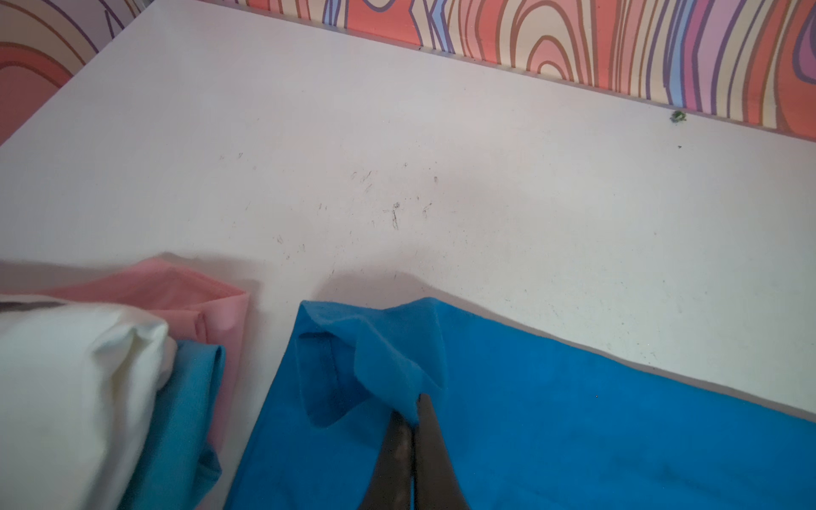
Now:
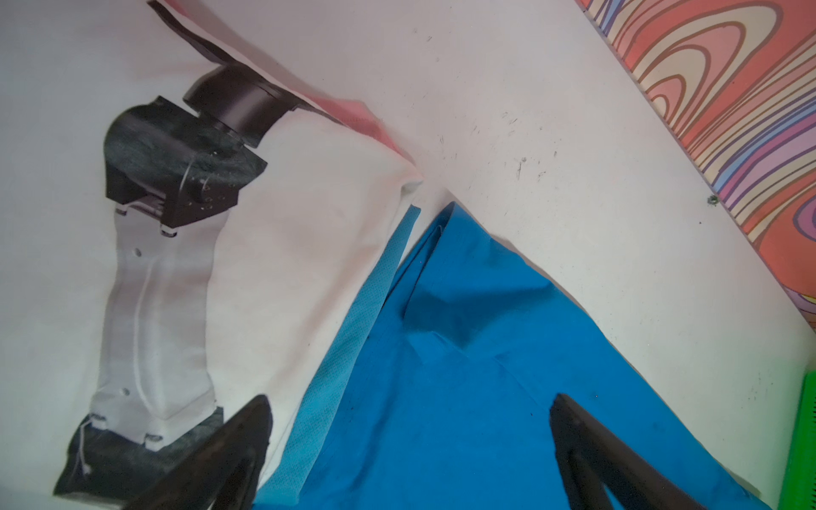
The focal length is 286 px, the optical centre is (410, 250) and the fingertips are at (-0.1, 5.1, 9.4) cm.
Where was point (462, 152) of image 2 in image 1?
[310, 239]
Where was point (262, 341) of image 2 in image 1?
out of view
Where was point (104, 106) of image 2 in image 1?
out of view
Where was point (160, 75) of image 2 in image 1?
out of view
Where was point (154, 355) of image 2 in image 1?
out of view
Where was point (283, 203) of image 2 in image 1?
out of view
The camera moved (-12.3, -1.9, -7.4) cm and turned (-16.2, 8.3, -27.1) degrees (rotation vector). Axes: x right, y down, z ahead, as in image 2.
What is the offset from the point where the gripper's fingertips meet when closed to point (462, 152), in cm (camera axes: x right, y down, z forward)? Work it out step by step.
Match in image 1: (310, 239)
Lens distortion: small
Without the rotation = (310, 239) rotated by (16.2, -8.3, 27.1) degrees = (291, 91)
Parallax in x = 291 - 462 = -171 px
Pixels from centre = 291 - 410 = -119 px
Depth = (focal length × move right - pixels from centre × move ahead) / parallax = (286 × (-12.3) - (-119) × (-7.4)) / (-171) = (-3517.8 - 880.6) / (-171) = -4398.4 / (-171) = 25.7 cm
Right of the camera ≈ 4.7 cm
Down from the camera ≈ -8.2 cm
Offset = (right, down, depth) - fingertips = (4.7, -8.2, 25.7) - (-0.1, 5.1, 9.4) = (4.8, -13.3, 16.3) cm
Would the fingertips close on that exact spot? no
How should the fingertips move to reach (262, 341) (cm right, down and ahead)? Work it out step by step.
Match in image 1: out of view, so can't triangulate
Depth by eye ≈ 14.1 cm
Right of the camera ≈ -7.3 cm
Down from the camera ≈ 4.2 cm
Offset = (right, down, depth) - fingertips = (-7.3, 4.2, 14.1) - (-0.1, 5.1, 9.4) = (-7.2, -0.9, 4.7) cm
Would the fingertips close on that exact spot? no
